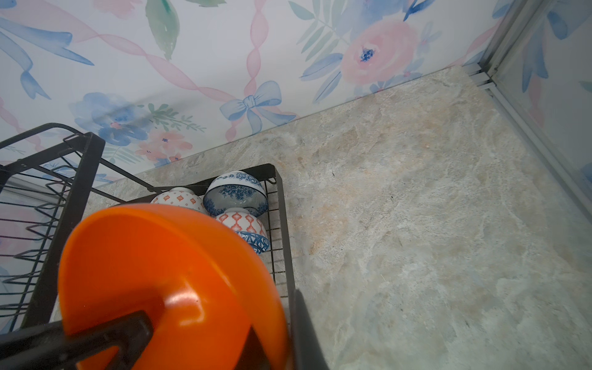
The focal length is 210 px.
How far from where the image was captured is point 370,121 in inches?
17.46

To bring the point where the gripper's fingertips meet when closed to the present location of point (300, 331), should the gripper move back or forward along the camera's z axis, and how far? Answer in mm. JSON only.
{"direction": "back", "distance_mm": 26}

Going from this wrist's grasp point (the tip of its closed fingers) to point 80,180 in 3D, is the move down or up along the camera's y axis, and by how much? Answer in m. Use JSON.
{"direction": "up", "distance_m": 0.057}

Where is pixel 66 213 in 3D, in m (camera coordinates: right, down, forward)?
(-0.234, 0.028, 0.227)

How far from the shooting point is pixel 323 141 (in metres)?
0.457

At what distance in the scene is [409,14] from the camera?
14.01 inches

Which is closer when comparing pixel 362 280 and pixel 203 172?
pixel 362 280

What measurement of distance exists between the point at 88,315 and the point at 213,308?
0.200 ft

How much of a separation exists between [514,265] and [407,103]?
0.309m

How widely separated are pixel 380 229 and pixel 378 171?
0.350 ft

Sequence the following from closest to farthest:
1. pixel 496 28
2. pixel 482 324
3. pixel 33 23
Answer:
pixel 482 324 < pixel 33 23 < pixel 496 28

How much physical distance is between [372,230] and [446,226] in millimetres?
110

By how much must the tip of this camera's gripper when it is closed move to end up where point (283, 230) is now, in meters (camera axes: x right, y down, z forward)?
(0.007, 0.019, 0.252)

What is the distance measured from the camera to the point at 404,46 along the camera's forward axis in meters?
0.401

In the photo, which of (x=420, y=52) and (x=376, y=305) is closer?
(x=376, y=305)

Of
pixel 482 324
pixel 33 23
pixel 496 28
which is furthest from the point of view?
pixel 496 28

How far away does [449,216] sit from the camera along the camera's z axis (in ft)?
1.095

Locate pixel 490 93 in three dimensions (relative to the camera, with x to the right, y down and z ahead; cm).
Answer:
(41.8, -17.0, 41.0)

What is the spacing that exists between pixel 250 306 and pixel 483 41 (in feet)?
2.038

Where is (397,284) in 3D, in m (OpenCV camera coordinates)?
(0.181, 0.143, 0.319)

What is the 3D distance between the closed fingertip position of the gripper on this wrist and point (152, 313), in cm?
8.4

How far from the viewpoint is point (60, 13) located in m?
0.297

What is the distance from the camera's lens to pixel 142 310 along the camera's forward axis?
0.388ft

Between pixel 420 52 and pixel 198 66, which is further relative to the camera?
pixel 420 52

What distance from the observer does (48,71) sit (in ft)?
1.176

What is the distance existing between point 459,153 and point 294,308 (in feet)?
1.429

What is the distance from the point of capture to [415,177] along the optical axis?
37.2 centimetres
